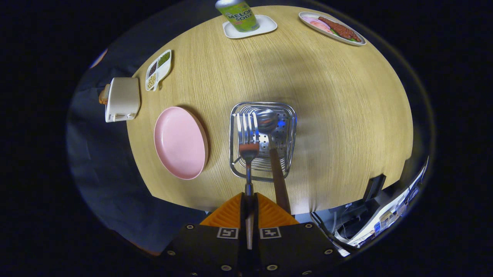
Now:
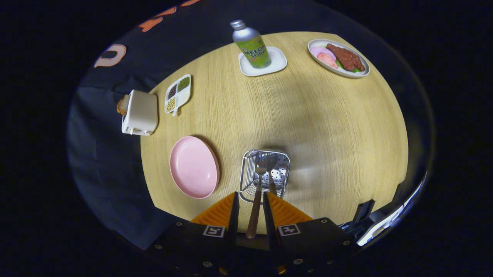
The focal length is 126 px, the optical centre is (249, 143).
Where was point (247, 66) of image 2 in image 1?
[232, 31]
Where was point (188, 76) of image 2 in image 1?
[169, 51]
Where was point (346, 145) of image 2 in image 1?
[354, 106]
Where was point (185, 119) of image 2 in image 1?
[166, 91]
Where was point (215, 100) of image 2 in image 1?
[198, 65]
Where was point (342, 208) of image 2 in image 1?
[353, 182]
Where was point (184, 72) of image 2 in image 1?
[165, 49]
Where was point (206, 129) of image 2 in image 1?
[189, 96]
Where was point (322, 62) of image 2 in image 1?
[316, 28]
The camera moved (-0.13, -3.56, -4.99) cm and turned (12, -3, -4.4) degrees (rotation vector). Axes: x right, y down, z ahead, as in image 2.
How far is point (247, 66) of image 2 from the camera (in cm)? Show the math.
Match in image 1: (232, 31)
Lens distortion: too large to triangulate
Depth by eye ≈ 31.4 cm
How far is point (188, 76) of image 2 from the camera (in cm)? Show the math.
Match in image 1: (169, 51)
Lens distortion: too large to triangulate
Depth by eye ≈ 39.3 cm
